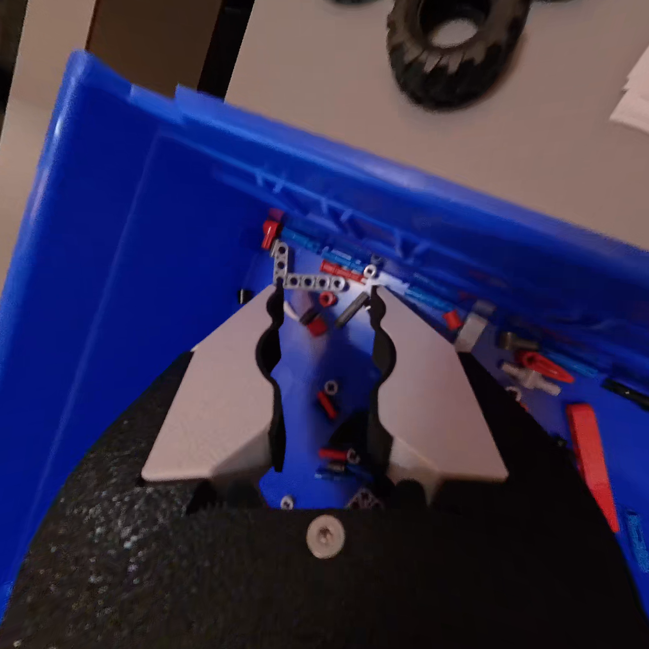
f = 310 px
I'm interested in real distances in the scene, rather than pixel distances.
Straight-line distance, the point at (458,289) to the point at (80,317): 13.6 centimeters.
The point at (626,430) is at a depth of 13.4 centimeters.
The point at (349,422) lies at roughly 16.7 centimeters from the camera.
The point at (583,386) is at a depth of 13.8 centimeters.
